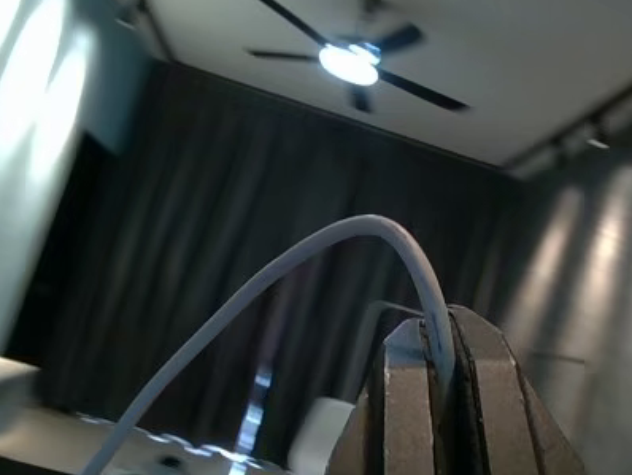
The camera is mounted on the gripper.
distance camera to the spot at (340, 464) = 6.8 cm
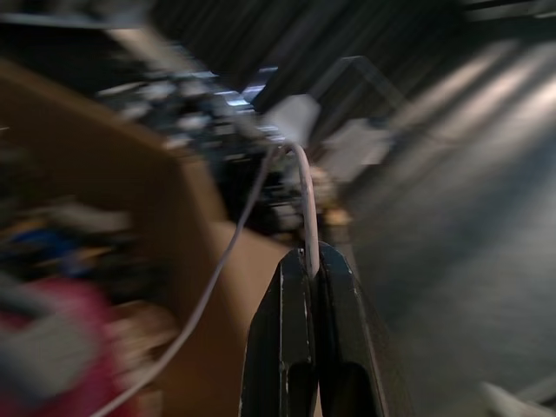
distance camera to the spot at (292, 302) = 7.5 cm
